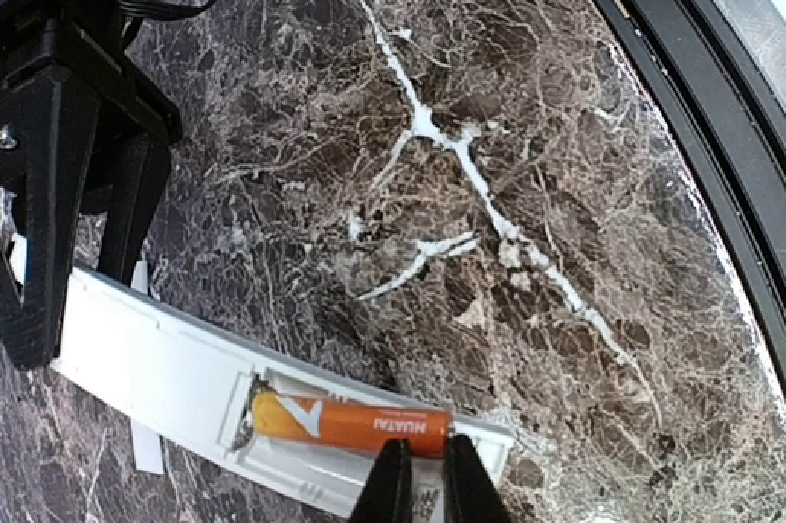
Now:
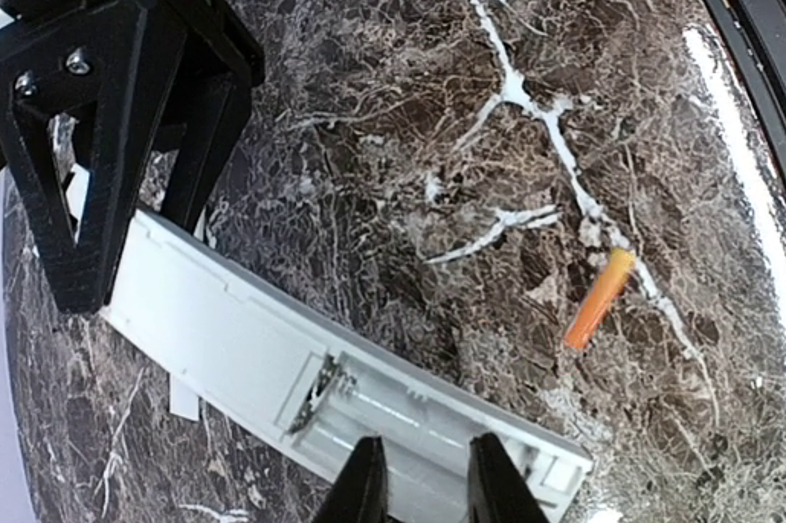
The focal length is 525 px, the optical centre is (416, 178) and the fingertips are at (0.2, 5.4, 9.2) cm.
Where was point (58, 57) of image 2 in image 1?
out of view
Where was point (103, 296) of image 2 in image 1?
[51, 349]
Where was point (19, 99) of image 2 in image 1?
out of view
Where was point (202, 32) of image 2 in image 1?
[114, 99]
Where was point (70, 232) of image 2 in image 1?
[17, 295]
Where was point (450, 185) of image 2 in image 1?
[371, 222]
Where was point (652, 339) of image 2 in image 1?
[583, 350]
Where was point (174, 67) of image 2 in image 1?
[91, 134]
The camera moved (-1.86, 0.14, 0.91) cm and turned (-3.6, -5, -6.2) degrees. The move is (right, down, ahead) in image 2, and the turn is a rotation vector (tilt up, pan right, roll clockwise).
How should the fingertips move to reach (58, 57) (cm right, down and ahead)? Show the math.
Same point in image 1: out of view, so can't triangulate
Depth by eye ~ 11.1 cm
Right of the camera ~ -9.2 cm
Down from the camera ~ -3.1 cm
From the fingertips = (right, down, depth) - fingertips = (-9.2, -3.1, 11.1) - (0.2, 5.4, 9.2) = (-9.4, -8.5, 1.9) cm
Is that point where the fingertips would close? no
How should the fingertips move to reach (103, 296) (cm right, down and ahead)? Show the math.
Same point in image 1: (51, 349)
Lens distortion: too large to triangulate
Depth by eye ~ 10.9 cm
Right of the camera ~ -7.6 cm
Down from the camera ~ 2.8 cm
From the fingertips = (right, down, depth) - fingertips = (-7.6, 2.8, 10.9) - (0.2, 5.4, 9.2) = (-7.8, -2.6, 1.7) cm
Is that point where the fingertips would close? no
